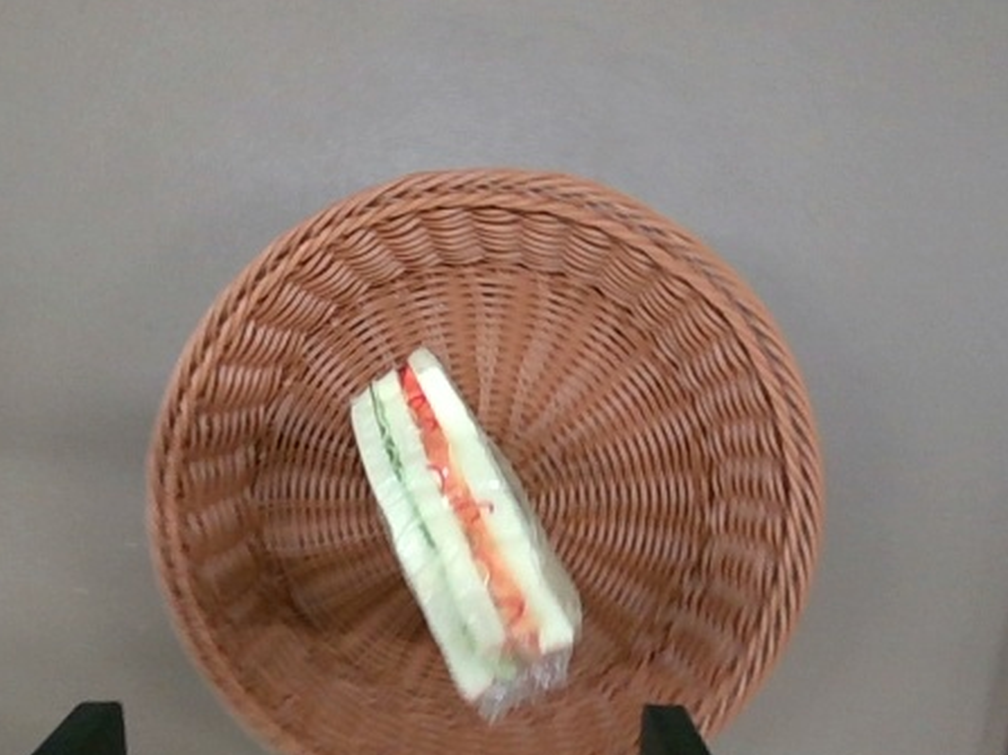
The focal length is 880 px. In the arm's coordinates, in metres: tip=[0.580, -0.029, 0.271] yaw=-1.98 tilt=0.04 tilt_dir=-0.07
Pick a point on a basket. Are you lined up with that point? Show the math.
Basket: at (625, 370)
Where the gripper would land: (427, 507)
Offset right in the picture ≈ 0.092 m
Offset up in the picture ≈ 0.050 m
Picture right, in the arm's axes = (cos(yaw), sin(yaw)) = (cos(-1.98), sin(-1.98)) = (-0.398, -0.917)
Picture up, in the arm's axes = (-sin(yaw), cos(yaw)) = (0.917, -0.398)
Move = offset right × picture right + offset up × picture up = 0.092 × (-0.398, -0.917) + 0.050 × (0.917, -0.398) = (0.009, -0.104) m
Goal = tip + move = (0.580, -0.029) + (0.009, -0.104) = (0.589, -0.133) m
Distance to move = √(0.009² + (-0.104)²) = 0.104 m
Lined up (within 0.02 m)? 0.104 ≥ 0.02, so no
